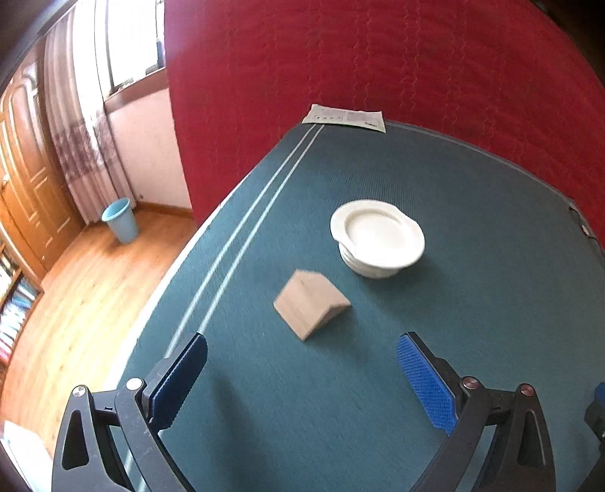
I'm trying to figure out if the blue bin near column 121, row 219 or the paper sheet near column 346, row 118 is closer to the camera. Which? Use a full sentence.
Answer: Comparing how far the blue bin near column 121, row 219 and the paper sheet near column 346, row 118 are from the camera, the nearer is the paper sheet.
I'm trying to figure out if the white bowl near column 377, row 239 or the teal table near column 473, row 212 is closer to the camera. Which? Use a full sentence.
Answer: Comparing how far the white bowl near column 377, row 239 and the teal table near column 473, row 212 are from the camera, the nearer is the white bowl.
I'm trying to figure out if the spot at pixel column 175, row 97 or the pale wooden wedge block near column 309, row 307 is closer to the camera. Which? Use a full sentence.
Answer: Comparing how far the spot at pixel column 175, row 97 and the pale wooden wedge block near column 309, row 307 are from the camera, the nearer is the pale wooden wedge block near column 309, row 307.
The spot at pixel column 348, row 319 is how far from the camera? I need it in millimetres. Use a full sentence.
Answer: The z-distance from the camera to the spot at pixel column 348, row 319 is 134 mm.
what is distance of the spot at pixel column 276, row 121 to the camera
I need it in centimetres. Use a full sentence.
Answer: The spot at pixel column 276, row 121 has a depth from the camera of 47.4 cm.
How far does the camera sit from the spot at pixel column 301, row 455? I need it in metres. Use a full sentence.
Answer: The spot at pixel column 301, row 455 sits 0.086 m from the camera.
